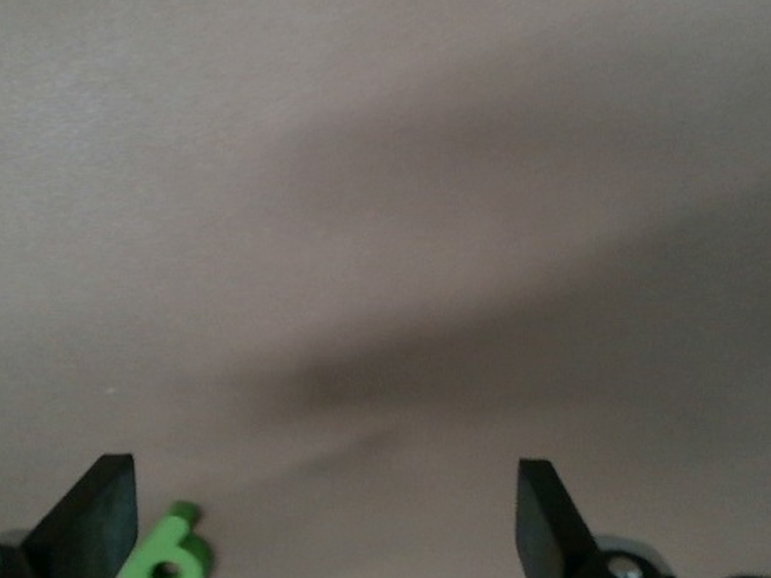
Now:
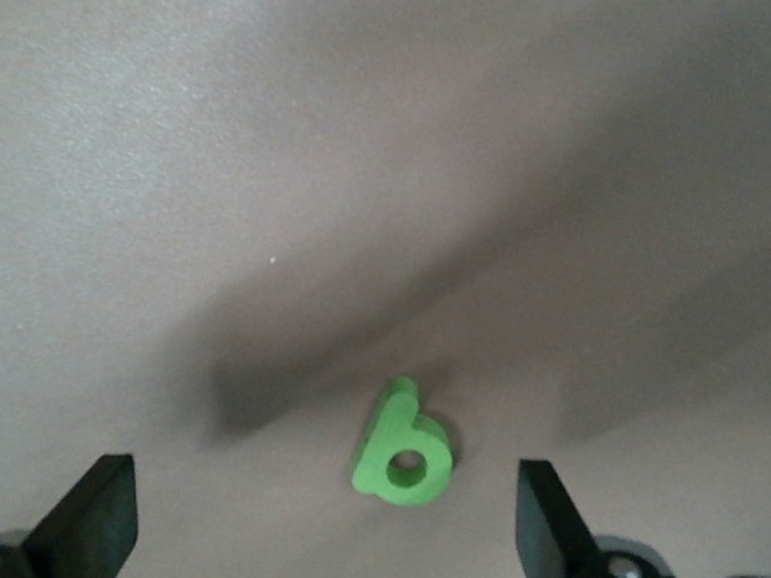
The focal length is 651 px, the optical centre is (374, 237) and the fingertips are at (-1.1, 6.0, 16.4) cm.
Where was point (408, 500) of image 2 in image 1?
out of view
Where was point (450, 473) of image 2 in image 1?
out of view
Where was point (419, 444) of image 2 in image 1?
[179, 559]
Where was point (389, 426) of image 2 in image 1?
[159, 539]
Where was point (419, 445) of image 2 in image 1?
[179, 560]
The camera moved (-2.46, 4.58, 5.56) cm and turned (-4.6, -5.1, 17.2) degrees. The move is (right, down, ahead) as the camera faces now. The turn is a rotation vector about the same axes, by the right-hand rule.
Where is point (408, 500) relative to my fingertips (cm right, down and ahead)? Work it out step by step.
In image 1: out of view, so can't triangulate
Estimated depth: about 16.9 cm
Right of the camera = (x - centre x) * depth / focal length = (408 - 374) * 16.9 / 651 = 0.9 cm
Down from the camera = (y - centre y) * depth / focal length = (500 - 237) * 16.9 / 651 = 6.8 cm
From the fingertips = (right, down, depth) - fingertips = (0.9, 6.8, 16.9) - (-1.1, 6.0, 16.4) = (2.0, 0.8, 0.5) cm
Would closing now pinch that exact spot? yes
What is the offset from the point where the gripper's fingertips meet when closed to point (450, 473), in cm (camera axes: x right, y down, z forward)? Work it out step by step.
In image 1: out of view, so can't triangulate
Estimated depth: about 16.7 cm
Right of the camera = (x - centre x) * depth / focal length = (450 - 374) * 16.7 / 651 = 1.9 cm
Down from the camera = (y - centre y) * depth / focal length = (473 - 237) * 16.7 / 651 = 6.1 cm
From the fingertips = (right, down, depth) - fingertips = (1.9, 6.1, 16.7) - (-1.1, 6.0, 16.4) = (3.0, 0.1, 0.3) cm
Would closing now pinch that exact spot? maybe
